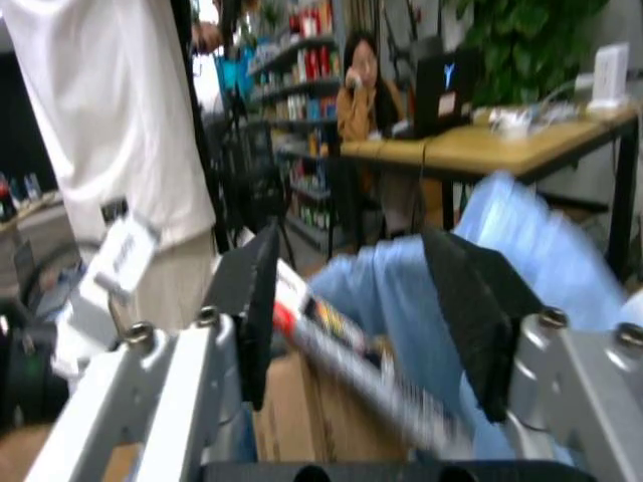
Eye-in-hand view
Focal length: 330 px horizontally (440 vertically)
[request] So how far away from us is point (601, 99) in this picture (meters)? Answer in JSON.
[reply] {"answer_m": 1.21}
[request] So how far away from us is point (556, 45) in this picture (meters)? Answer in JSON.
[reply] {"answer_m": 1.99}
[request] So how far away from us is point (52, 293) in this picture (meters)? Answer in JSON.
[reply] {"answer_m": 1.61}
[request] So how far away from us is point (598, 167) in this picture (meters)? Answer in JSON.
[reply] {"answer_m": 2.24}
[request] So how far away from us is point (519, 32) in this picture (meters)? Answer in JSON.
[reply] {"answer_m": 2.02}
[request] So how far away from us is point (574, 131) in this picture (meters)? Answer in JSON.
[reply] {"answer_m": 1.06}
